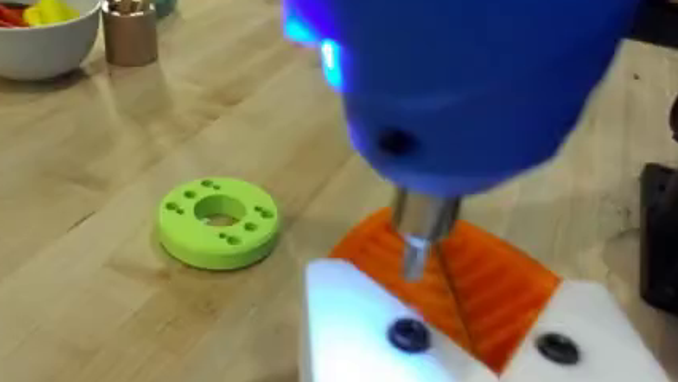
Input: Going by depth from the camera, is the spot at (x=96, y=354) the nearer one relative to the spot at (x=112, y=255)?
Output: Yes.
Input: Seen from the camera, which is farther off, the spot at (x=570, y=46) or the spot at (x=266, y=67)?
Output: The spot at (x=266, y=67).
Input: What's the distance between the spot at (x=112, y=255) and the spot at (x=409, y=107)?
Output: Roughly 361 mm.
Input: I'm trying to figure out if the spot at (x=409, y=107) or the spot at (x=288, y=104) is closer to the camera. Which?
Output: The spot at (x=409, y=107).
Input: Measure the spot at (x=288, y=104) to the spot at (x=199, y=152), straight line.
Output: Roughly 131 mm.
Input: What is the distance between the camera and the spot at (x=199, y=152)?
Output: Roughly 509 mm.
Input: If you stretched a string from the spot at (x=266, y=67) straight to the spot at (x=96, y=354), how long would it be?
Output: Roughly 424 mm.
